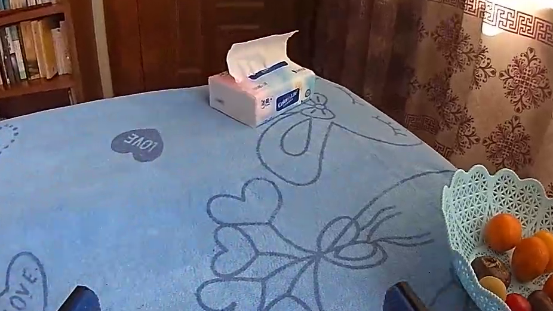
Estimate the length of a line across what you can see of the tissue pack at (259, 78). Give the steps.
Physical size ≈ 13.3 cm
Edges: (210, 99), (295, 63)
Size in pixels = √((295 - 210)² + (99 - 63)²) = 92 px
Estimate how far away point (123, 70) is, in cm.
135.0
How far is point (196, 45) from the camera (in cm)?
133.5
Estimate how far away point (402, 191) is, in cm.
37.0
